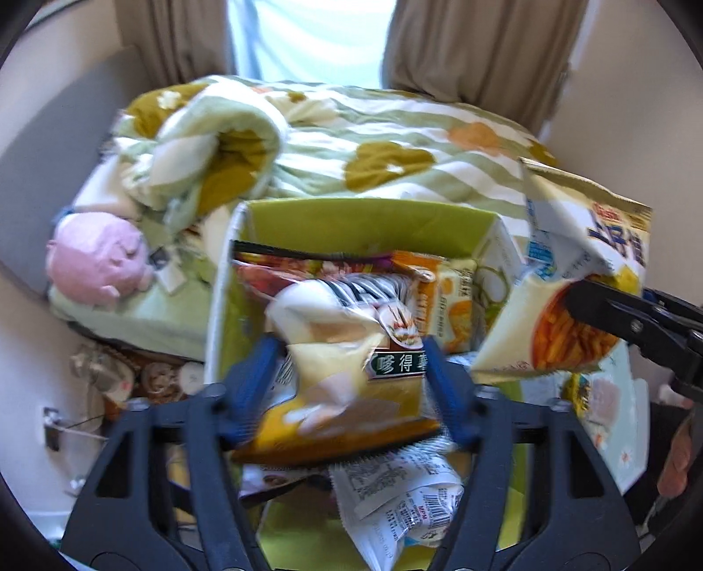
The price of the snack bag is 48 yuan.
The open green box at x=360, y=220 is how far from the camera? 24.0 cm
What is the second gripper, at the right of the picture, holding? It is holding a snack bag with a picture of food on it.
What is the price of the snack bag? 48 yuan
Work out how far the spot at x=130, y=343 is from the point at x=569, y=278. 91.2 cm
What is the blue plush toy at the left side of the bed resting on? The plush toy is pink, and it's on the bed.
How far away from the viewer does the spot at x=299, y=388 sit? 8.9 cm
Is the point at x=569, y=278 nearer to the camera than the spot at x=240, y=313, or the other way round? the point at x=569, y=278
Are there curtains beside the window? Yes, there are curtains on both sides of the window.
